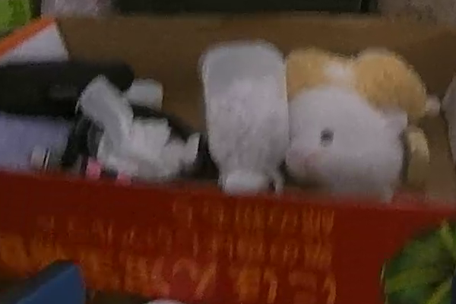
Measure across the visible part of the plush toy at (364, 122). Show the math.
True span ≈ 6.7 cm
Opposite edges: (290, 121), (414, 124)
Span in pixels = √((414 - 290)² + (124 - 121)²) = 124 px
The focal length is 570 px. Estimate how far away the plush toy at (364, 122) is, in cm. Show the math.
Distance = focal length × true span / span in pixels = 570 × 6.7 / 124 = 30.8 cm
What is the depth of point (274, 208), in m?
0.198
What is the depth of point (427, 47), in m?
0.391
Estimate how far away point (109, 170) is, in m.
0.281
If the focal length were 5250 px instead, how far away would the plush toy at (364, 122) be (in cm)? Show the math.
Distance = focal length × true span / span in pixels = 5250 × 6.7 / 124 = 283.7 cm
